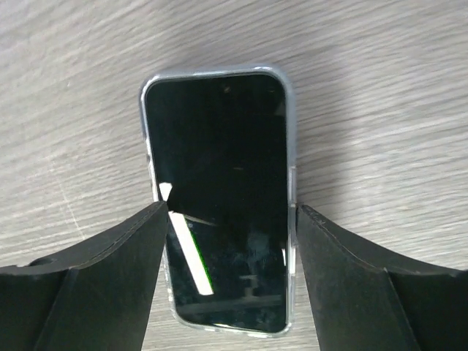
<question>Report the distance the phone at pixel 220,167 lies ahead of the fingertips along the gripper's heading.</question>
<answer>1.2 cm</answer>
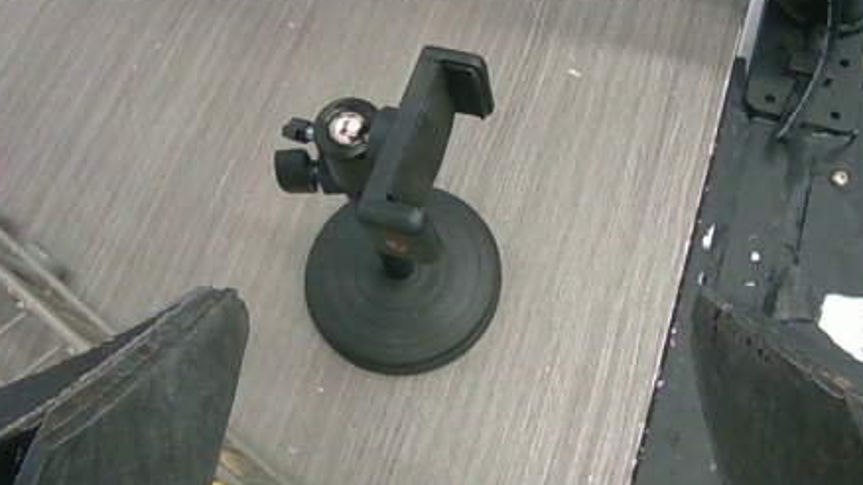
<question>Report the distance the phone stand at pixel 404,292 lies ahead of the fingertips along the gripper's heading.</question>
<answer>15.7 cm</answer>
